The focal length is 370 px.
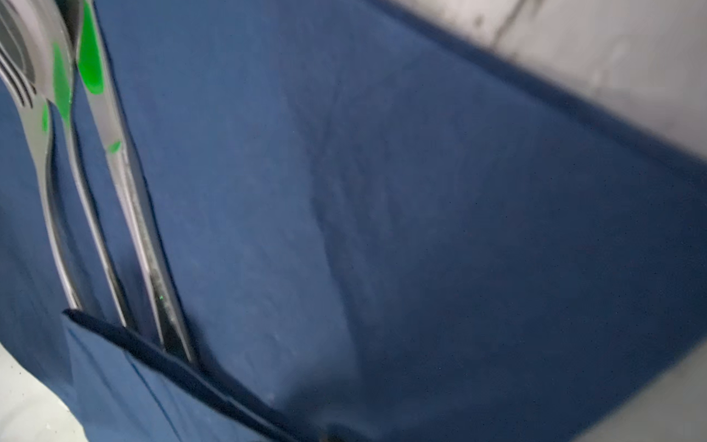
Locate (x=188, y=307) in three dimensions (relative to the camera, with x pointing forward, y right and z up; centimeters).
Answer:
(10.0, -4.8, -2.4)

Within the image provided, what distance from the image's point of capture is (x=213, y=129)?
0.260ft

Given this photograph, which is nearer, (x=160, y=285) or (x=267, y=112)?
(x=267, y=112)

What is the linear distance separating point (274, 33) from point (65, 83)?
7.7 cm

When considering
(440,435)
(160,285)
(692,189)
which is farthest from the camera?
(160,285)

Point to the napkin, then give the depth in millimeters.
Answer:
(396,215), 68 millimeters

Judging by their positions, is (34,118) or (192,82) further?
(34,118)

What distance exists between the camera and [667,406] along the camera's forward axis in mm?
62

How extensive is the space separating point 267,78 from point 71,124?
0.077 m

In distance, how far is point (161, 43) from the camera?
0.264ft

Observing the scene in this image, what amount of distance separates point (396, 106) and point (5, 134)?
157 mm

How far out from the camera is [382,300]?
7.3 centimetres

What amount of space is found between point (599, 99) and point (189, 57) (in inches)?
2.88

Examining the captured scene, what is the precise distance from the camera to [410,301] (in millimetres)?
71

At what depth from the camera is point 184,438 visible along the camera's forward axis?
0.110 meters

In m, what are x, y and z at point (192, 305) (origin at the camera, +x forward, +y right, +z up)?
(0.099, -0.046, -0.022)

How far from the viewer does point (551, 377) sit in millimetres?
65

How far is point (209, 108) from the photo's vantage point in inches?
3.08

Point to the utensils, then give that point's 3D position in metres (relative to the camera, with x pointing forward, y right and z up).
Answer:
(80, 172), at (0.108, -0.088, 0.015)
